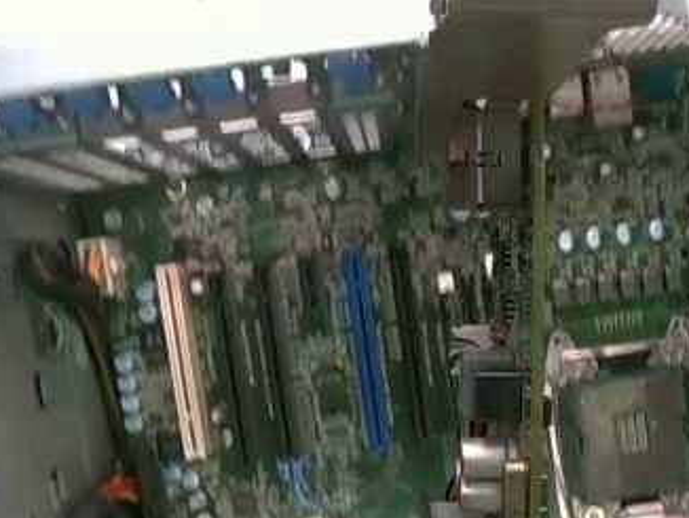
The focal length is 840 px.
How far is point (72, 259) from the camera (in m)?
0.366
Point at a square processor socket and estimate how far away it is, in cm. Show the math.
Location: (632, 415)
Edge pixels: (629, 375), (640, 499)
Size in the image = √((640 - 629)² + (499 - 375)²) = 124 px
Physical size ≈ 5.8 cm
Distance from the camera = focal length · physical size / size in the image = 840 · 5.8 / 124 = 39.3 cm
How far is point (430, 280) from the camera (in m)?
0.376
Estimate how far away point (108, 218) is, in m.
0.371
